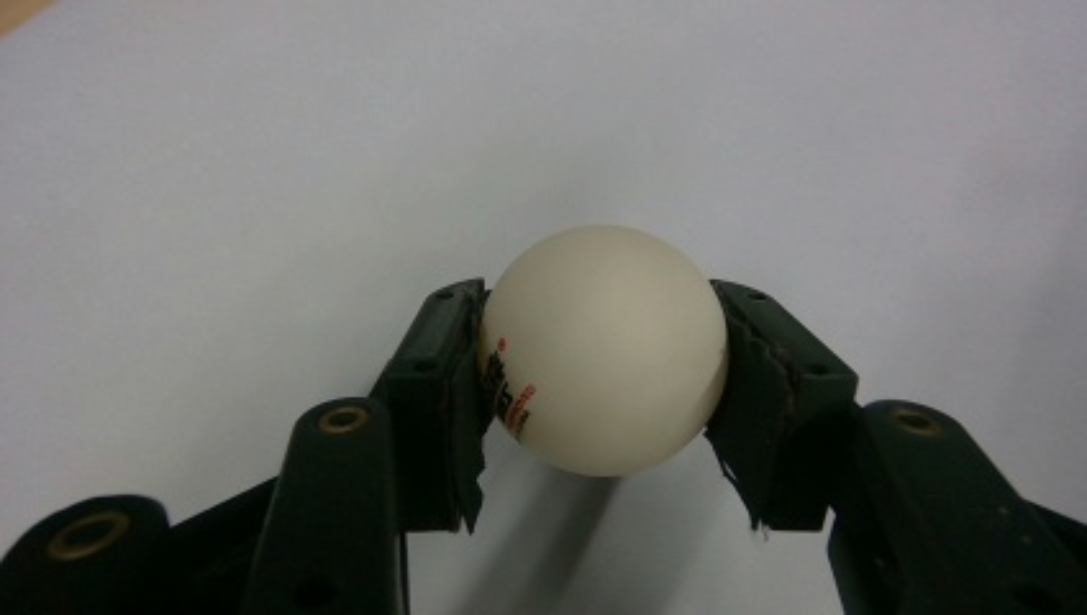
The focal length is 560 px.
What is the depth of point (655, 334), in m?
0.07
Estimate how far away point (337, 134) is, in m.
0.17
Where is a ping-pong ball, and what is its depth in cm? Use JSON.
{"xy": [606, 331], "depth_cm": 6.6}
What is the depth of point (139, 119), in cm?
17.2
